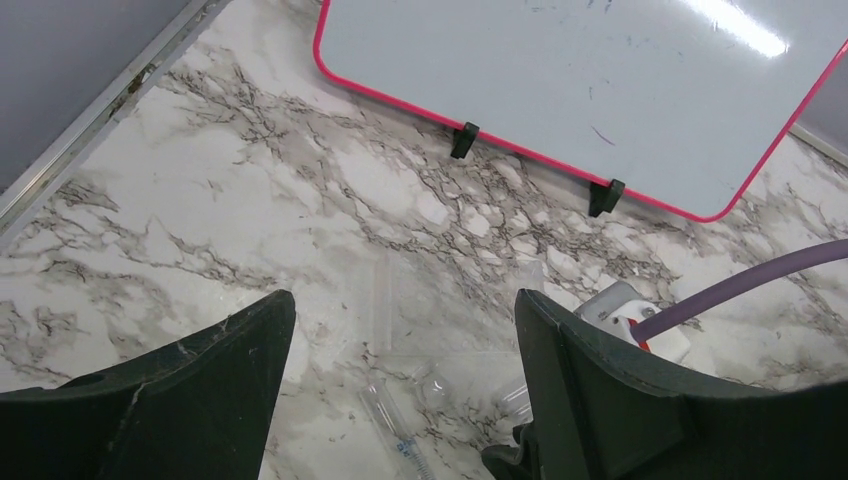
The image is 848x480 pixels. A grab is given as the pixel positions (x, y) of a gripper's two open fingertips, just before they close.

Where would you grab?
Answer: [[361, 441], [412, 405]]

